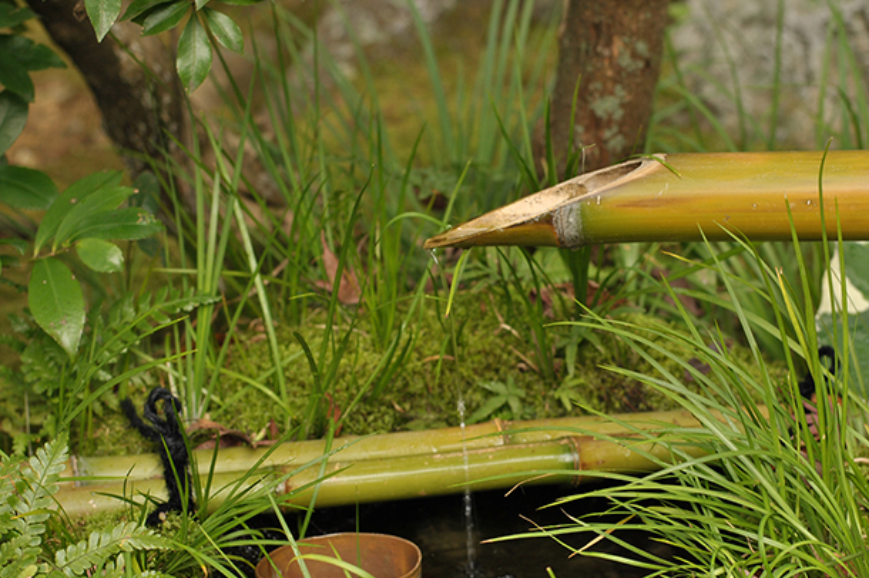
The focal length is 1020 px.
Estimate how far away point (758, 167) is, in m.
0.552
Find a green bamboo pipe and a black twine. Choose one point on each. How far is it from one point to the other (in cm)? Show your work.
Green bamboo pipe: at (383, 463), depth ≈ 61.9 cm
Black twine: at (165, 449), depth ≈ 58.2 cm
Gap across the image ≈ 11.9 cm
Depth gap = 61.9 - 58.2 = 3.7 cm
Straight-line distance = sqrt(gap across the image^2 + depth gap^2) = sqrt(11.9^2 + 3.7^2) = 12.5 cm
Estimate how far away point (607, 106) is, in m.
0.786
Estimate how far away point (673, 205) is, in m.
0.549
